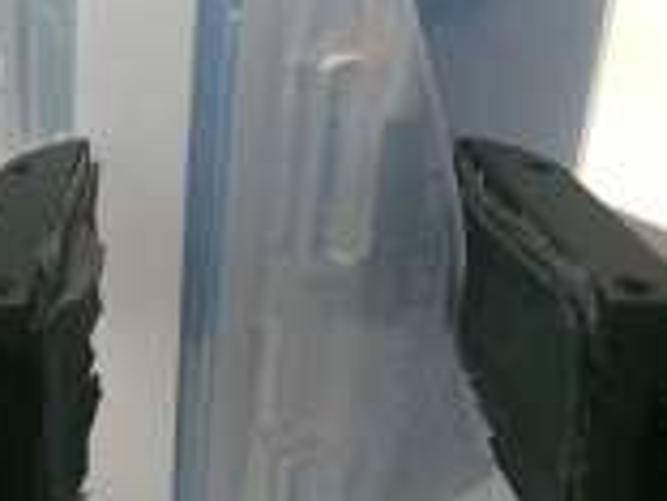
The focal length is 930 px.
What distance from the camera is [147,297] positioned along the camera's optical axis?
9.3cm

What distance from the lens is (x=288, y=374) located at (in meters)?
0.093

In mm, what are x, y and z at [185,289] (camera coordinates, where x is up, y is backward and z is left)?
(-4, -87, 14)

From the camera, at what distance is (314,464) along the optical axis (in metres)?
0.101

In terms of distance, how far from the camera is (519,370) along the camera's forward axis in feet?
0.284

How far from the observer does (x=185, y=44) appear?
3.24 inches

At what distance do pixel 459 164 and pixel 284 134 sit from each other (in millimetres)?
24

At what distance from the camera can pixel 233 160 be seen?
0.081m

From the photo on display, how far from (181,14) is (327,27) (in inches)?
0.53

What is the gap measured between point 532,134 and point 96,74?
61 mm

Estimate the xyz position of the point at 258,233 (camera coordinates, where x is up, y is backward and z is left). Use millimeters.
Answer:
(2, -85, 7)

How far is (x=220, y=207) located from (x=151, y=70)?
0.65 inches

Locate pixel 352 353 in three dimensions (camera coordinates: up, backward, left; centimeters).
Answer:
(-1.0, -9.8, -0.2)

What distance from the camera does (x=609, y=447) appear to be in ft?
0.251

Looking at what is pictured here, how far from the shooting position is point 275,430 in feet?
0.312

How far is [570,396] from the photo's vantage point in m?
0.077

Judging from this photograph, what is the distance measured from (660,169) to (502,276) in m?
0.353
